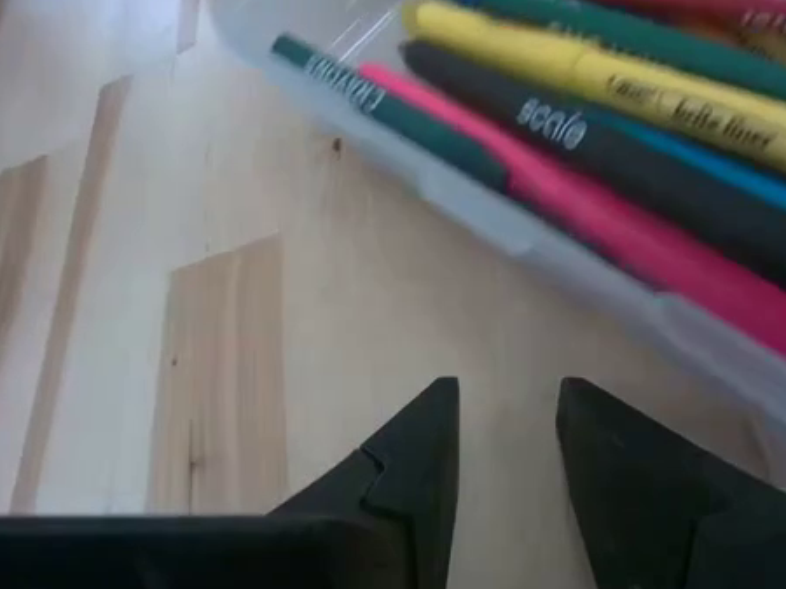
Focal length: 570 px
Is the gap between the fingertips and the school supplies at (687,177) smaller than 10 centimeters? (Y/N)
Y.
